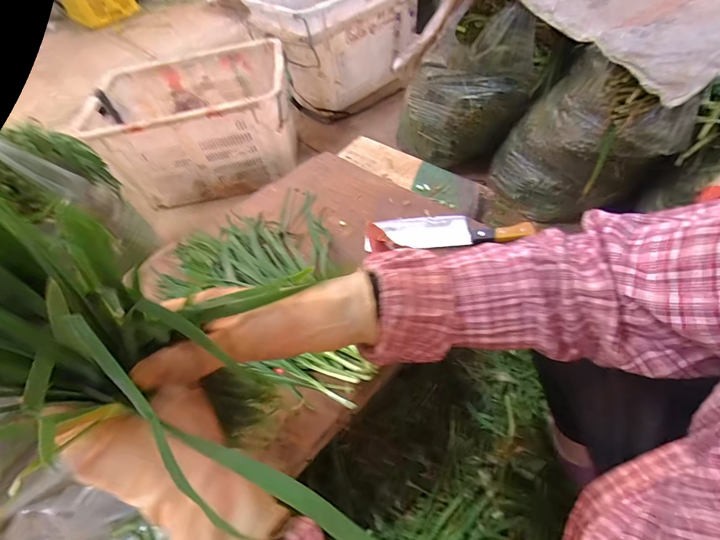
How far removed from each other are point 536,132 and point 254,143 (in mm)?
837

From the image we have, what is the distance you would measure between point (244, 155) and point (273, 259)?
29.81 inches

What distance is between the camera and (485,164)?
1163 millimetres

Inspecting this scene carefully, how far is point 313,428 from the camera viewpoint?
0.440m

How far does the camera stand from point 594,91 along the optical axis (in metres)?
0.733

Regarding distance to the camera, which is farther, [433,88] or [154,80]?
[154,80]

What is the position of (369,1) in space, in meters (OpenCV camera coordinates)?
(0.036, -1.019, 1.335)

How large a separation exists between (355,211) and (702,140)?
26.64 inches

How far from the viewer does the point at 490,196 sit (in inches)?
26.48

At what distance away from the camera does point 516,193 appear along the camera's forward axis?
3.395 ft

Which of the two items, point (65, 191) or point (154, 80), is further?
point (154, 80)

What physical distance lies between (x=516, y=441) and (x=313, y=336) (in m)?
0.540

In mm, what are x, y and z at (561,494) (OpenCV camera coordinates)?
(336, 376, 588)

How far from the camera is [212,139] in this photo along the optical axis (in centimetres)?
110.1

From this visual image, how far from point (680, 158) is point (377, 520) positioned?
0.892 meters

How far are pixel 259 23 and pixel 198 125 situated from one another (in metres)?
0.654

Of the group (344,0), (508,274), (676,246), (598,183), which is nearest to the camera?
(676,246)

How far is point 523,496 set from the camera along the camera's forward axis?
583 millimetres

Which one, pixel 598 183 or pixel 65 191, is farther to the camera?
pixel 598 183

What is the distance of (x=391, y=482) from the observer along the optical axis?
610 mm

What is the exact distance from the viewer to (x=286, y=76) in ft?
4.675

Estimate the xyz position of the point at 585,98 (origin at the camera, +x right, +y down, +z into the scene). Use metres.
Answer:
(0.485, -0.368, 0.755)

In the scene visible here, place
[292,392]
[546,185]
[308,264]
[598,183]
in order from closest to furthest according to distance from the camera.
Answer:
[292,392], [308,264], [598,183], [546,185]
